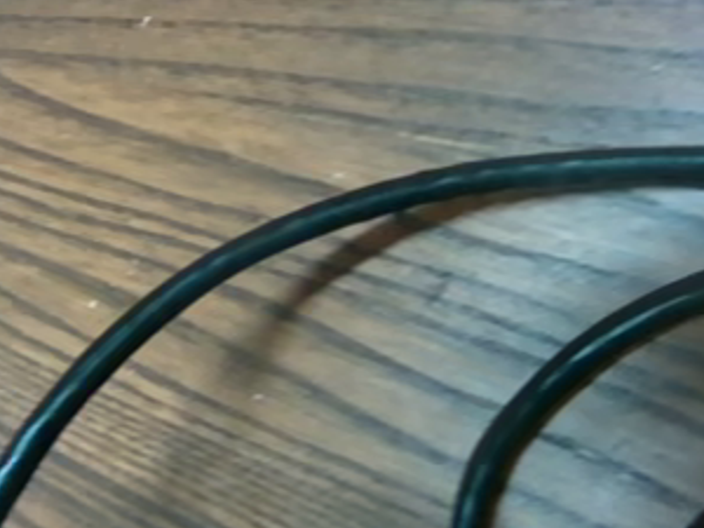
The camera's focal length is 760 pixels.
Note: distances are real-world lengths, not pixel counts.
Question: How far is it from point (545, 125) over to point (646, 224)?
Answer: 2.1 centimeters

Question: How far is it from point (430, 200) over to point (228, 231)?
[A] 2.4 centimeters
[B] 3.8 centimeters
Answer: [B]

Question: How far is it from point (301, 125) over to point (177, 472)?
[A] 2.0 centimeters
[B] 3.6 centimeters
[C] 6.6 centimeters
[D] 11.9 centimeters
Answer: [C]

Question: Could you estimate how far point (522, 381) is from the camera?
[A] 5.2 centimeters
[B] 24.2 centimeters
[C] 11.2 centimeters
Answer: [C]

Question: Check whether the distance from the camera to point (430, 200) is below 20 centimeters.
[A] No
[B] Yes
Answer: [B]

